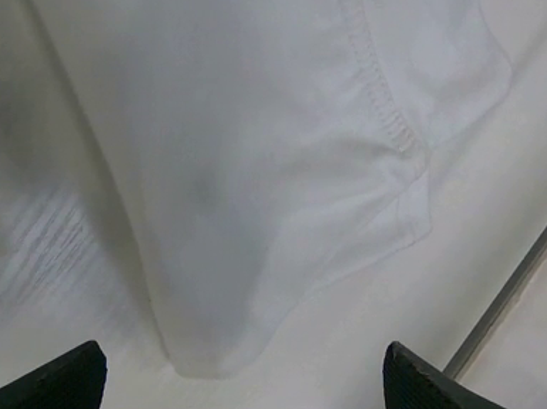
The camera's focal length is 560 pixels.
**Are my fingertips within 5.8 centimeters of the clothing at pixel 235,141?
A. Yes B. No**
B.

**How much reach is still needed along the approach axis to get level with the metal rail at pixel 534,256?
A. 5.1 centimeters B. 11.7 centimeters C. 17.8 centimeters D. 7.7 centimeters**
C.

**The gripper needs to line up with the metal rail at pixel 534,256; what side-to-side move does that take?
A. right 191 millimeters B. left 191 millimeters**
A.

